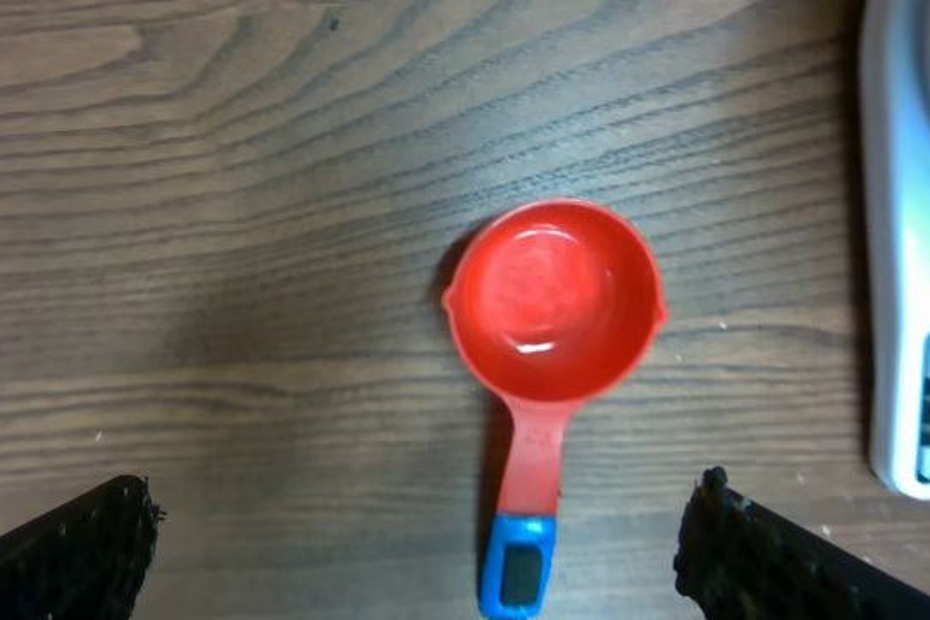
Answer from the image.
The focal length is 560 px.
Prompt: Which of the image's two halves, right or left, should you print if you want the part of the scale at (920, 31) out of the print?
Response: left

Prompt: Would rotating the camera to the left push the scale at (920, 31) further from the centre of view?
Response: yes

